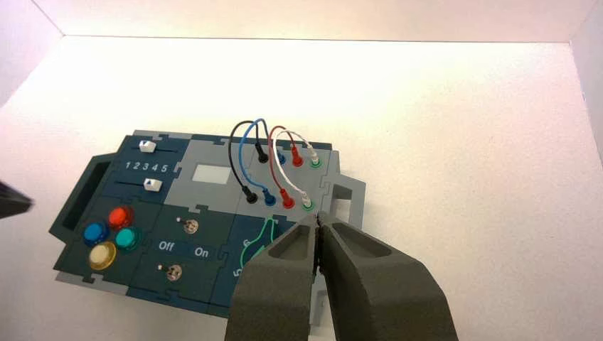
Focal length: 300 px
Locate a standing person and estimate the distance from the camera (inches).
No standing person in view, so I can't say.
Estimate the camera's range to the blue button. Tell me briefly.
The camera is 14.3 inches from the blue button.
